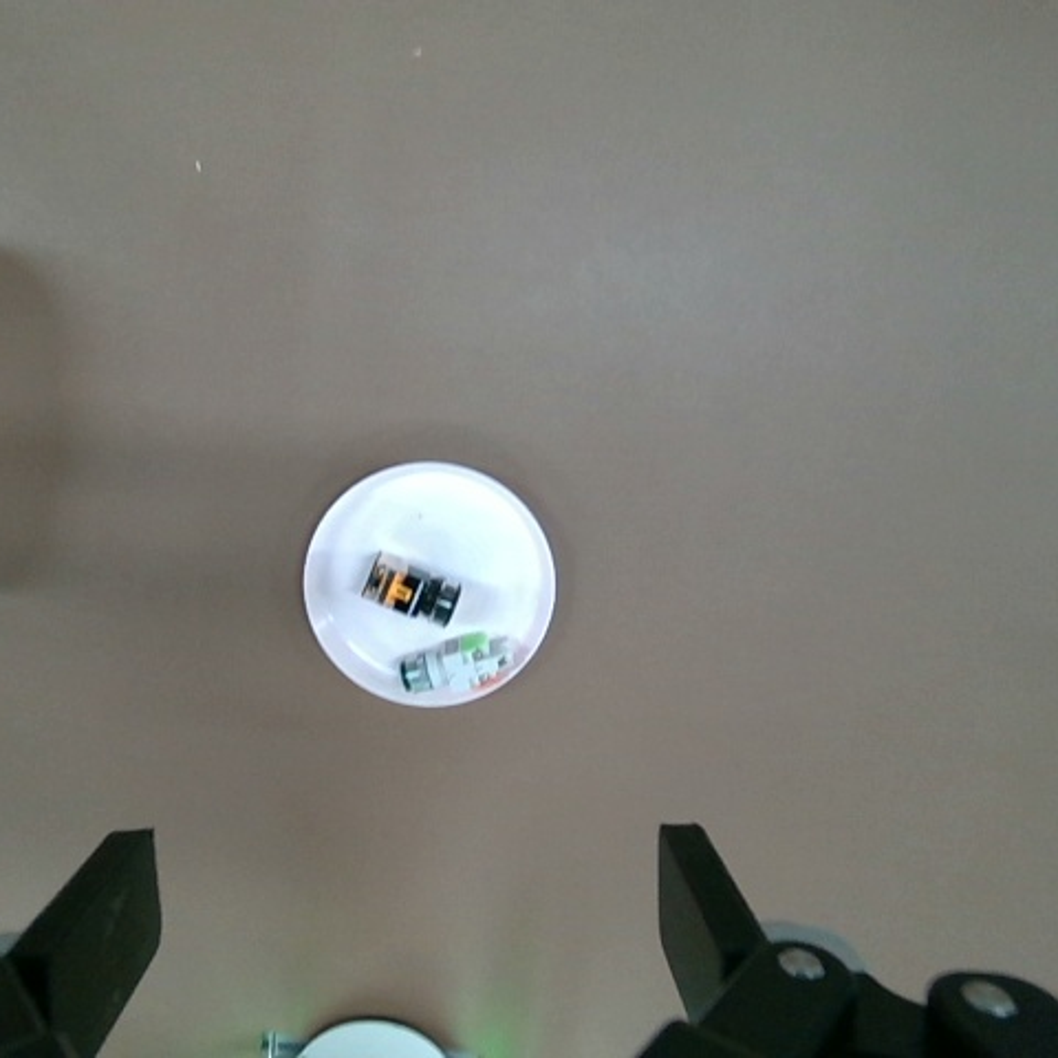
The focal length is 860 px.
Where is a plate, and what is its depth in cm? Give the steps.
Position in the image: (441, 516)
Edges: (305, 585), (554, 585)
Size in pixels = 554 − 305 = 249 px
Actual size ≈ 18.4 cm
Depth = focal length × actual size ÷ size in pixels = 860 × 18.4 ÷ 249 = 63.6 cm
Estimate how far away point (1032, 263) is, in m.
0.59
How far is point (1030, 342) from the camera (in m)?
0.60
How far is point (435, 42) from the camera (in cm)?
56.7
